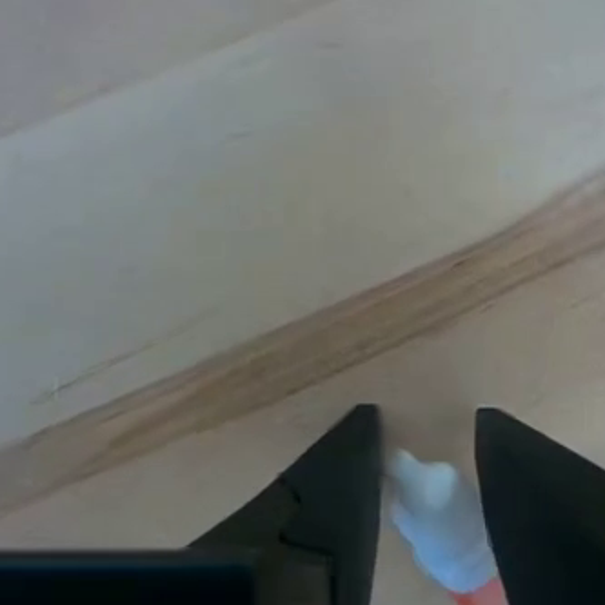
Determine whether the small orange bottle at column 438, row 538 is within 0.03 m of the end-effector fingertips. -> Yes
